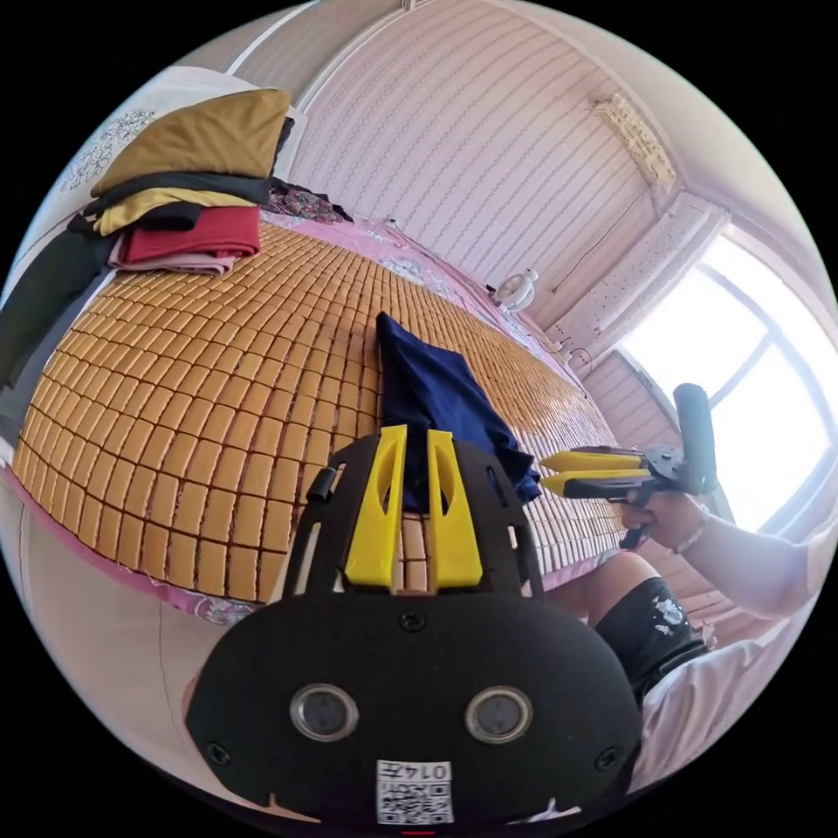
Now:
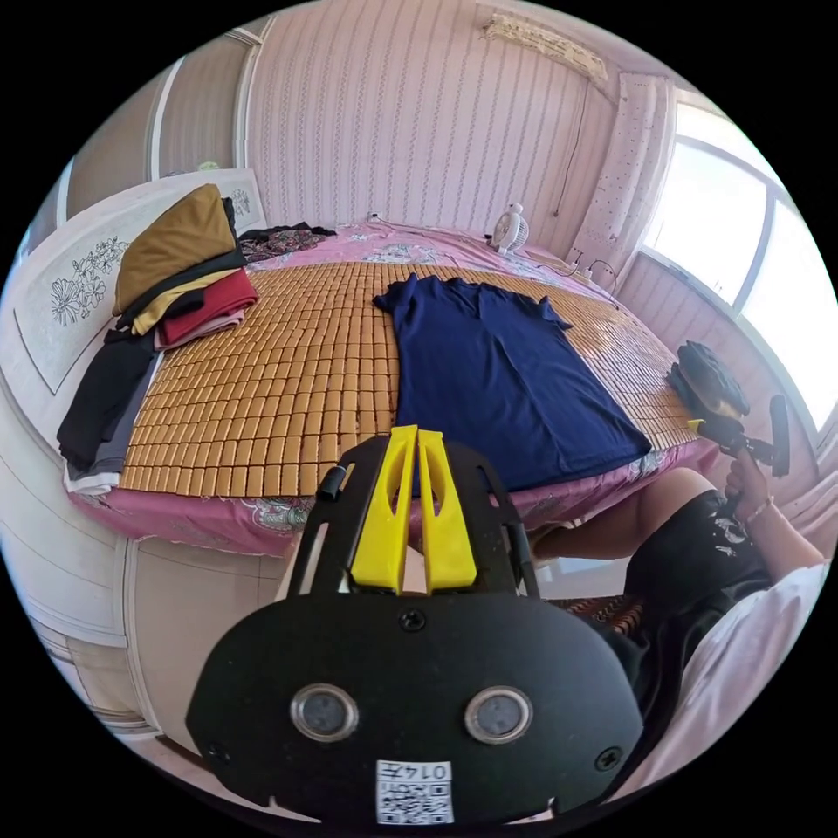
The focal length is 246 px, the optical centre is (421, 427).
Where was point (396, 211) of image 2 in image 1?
[414, 227]
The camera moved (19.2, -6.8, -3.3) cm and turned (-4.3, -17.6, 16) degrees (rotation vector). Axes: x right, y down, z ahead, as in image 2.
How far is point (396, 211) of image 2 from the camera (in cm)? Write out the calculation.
Match in image 1: (414, 227)
Lens distortion: too large to triangulate
Depth ≈ 177.4 cm
